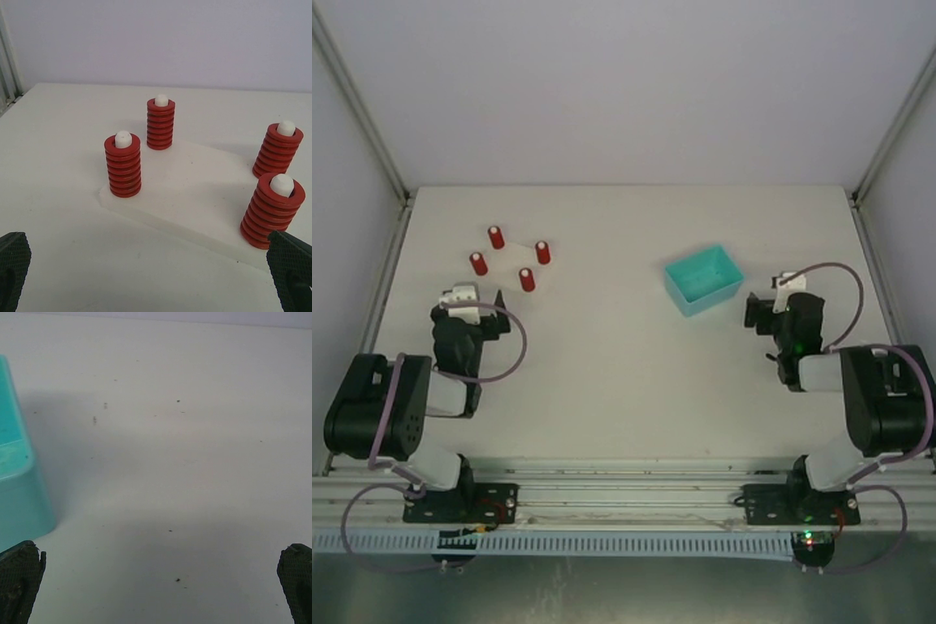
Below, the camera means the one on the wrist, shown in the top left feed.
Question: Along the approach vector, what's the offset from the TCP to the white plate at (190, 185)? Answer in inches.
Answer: 5.5 inches

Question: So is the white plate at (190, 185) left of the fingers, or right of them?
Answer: right

